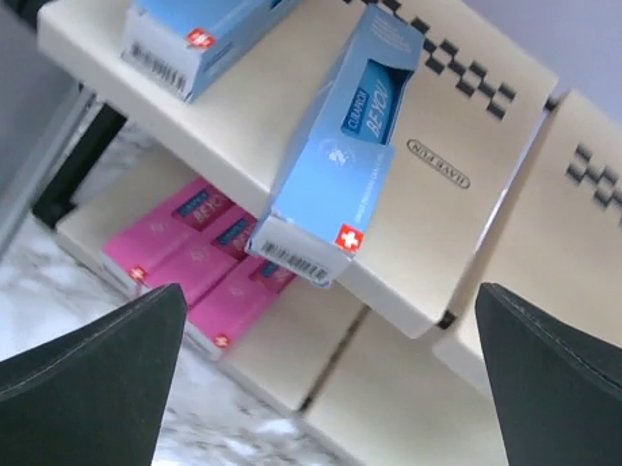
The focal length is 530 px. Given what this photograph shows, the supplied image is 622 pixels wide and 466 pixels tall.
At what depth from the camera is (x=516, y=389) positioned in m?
0.109

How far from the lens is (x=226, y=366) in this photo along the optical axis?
413mm

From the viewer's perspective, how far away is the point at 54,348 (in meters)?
0.103

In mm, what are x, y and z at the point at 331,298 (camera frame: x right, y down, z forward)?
(18, 57, 463)

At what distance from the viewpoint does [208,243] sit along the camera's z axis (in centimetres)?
40.9

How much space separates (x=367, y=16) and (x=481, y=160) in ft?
0.341

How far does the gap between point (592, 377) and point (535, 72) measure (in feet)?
1.123

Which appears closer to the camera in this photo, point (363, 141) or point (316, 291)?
point (363, 141)

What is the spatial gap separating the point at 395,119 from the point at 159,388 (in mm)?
177

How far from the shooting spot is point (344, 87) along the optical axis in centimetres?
24.5

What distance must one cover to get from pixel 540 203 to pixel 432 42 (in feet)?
0.423

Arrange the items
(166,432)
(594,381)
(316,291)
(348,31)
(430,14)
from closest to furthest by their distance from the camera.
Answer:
(594,381)
(348,31)
(430,14)
(166,432)
(316,291)

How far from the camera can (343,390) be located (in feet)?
1.405

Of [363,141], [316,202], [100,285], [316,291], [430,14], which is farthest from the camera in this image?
[316,291]

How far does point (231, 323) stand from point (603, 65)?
0.393m

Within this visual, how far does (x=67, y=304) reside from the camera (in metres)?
0.416

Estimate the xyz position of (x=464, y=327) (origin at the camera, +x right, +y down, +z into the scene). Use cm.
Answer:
(7.1, 4.4, 24.1)

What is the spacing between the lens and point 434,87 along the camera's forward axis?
0.324m

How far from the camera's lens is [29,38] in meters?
0.397

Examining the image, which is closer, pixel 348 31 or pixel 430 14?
pixel 348 31

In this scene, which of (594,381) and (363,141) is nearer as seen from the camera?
(594,381)

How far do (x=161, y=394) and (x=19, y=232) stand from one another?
35.0 cm

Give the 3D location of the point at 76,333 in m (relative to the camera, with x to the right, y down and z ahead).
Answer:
(-0.047, 0.020, 0.111)
